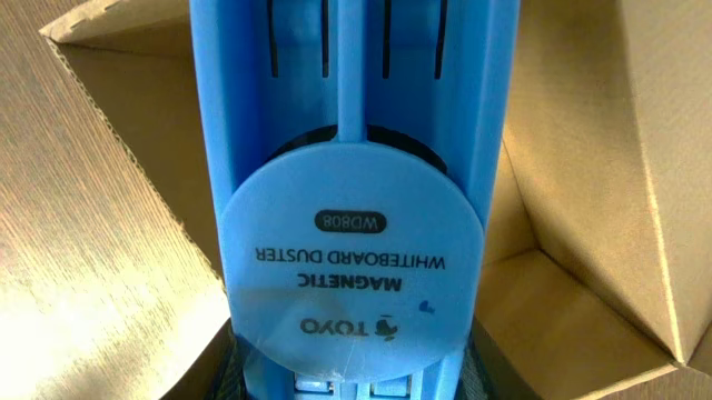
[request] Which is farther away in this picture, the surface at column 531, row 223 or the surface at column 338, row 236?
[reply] the surface at column 531, row 223
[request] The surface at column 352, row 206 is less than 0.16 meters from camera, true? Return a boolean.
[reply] true
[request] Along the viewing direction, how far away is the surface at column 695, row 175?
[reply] 0.124 meters
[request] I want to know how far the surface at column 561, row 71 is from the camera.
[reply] 0.125 meters
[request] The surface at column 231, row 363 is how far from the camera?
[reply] 0.066 meters
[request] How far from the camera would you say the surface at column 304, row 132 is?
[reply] 0.078 meters
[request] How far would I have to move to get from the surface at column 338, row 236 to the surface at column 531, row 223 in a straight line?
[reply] 0.189 meters
